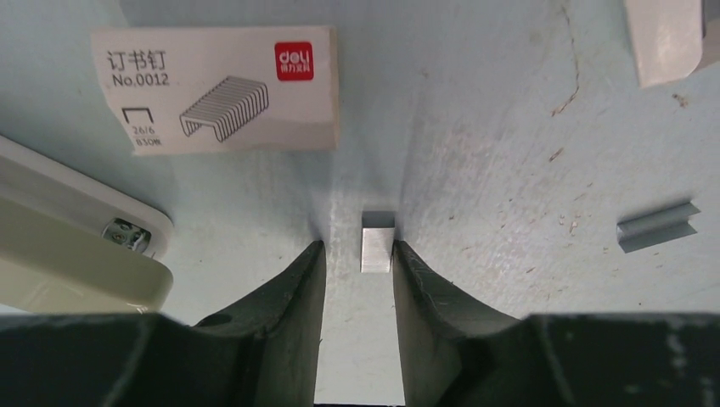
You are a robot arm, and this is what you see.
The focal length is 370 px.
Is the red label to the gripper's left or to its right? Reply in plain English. Should be left.
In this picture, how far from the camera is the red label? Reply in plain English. The depth is 8.2 cm.
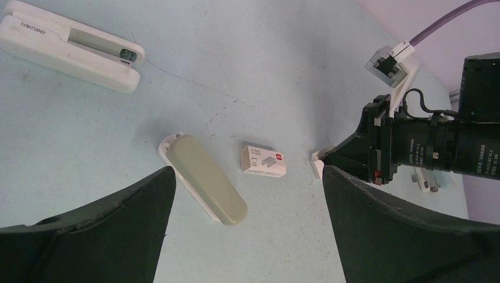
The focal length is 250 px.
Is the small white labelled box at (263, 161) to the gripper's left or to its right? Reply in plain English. Should be right.
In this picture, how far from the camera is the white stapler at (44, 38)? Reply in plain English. The depth is 20.4 cm.
